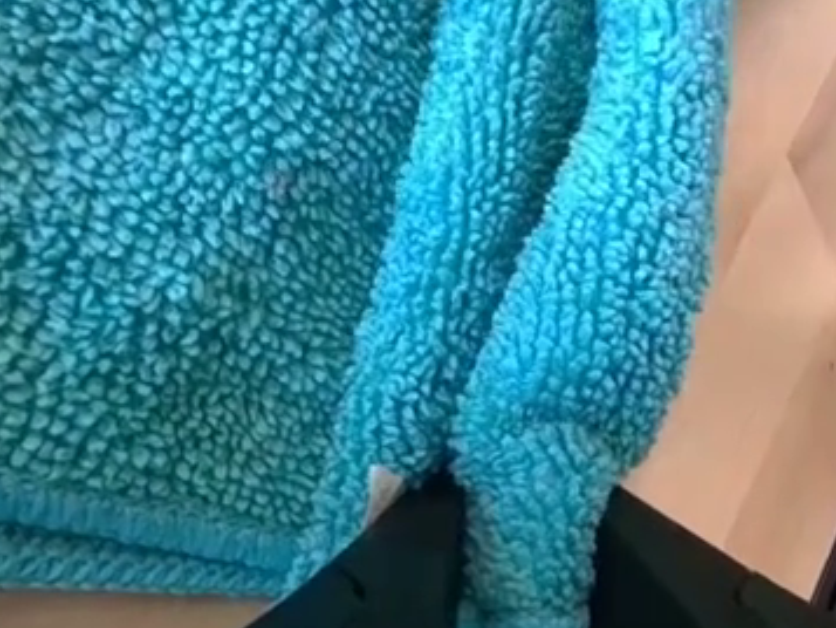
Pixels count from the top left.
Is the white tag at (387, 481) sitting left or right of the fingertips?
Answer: left
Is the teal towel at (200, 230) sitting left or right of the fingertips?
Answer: left
